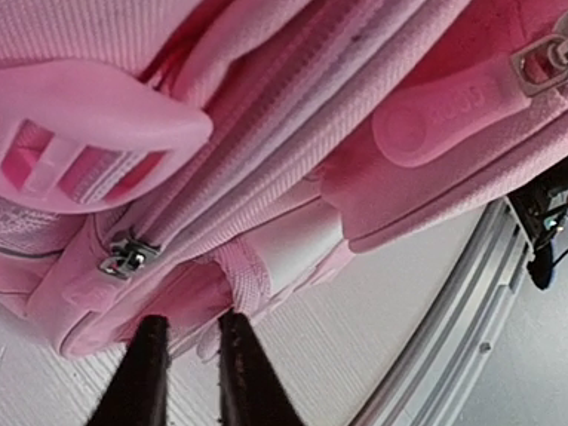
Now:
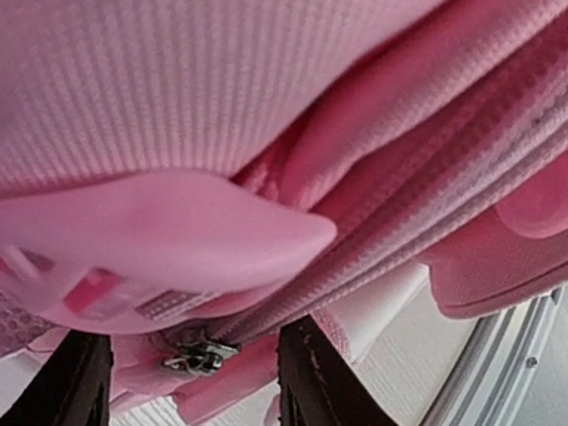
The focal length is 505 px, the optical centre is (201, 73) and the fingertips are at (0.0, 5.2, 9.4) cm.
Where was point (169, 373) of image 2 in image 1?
[105, 278]
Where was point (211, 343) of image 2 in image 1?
[136, 243]
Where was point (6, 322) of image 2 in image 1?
out of view
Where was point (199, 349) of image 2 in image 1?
[126, 251]
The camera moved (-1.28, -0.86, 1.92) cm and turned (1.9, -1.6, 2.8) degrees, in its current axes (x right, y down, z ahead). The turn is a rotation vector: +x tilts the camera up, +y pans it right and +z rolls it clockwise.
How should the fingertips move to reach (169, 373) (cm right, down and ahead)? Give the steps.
In image 1: (105, 278)
Lens distortion: too large to triangulate
Depth by eye ≈ 9.5 cm
Right of the camera ≈ -0.7 cm
Down from the camera ≈ 6.4 cm
From the fingertips = (right, down, depth) - fingertips = (-0.7, 6.4, 9.5) - (0.0, 5.2, 9.4) = (-0.7, 1.2, 0.1) cm
Is that point where the fingertips would close? maybe
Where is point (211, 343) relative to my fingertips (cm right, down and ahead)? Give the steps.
In image 1: (136, 243)
Lens distortion: too large to triangulate
Depth by eye ≈ 8.5 cm
Right of the camera ≈ 0.2 cm
Down from the camera ≈ 5.0 cm
From the fingertips = (right, down, depth) - fingertips = (0.2, 5.0, 8.5) - (0.0, 5.2, 9.4) = (0.2, -0.2, -0.9) cm
Is that point where the fingertips would close? yes
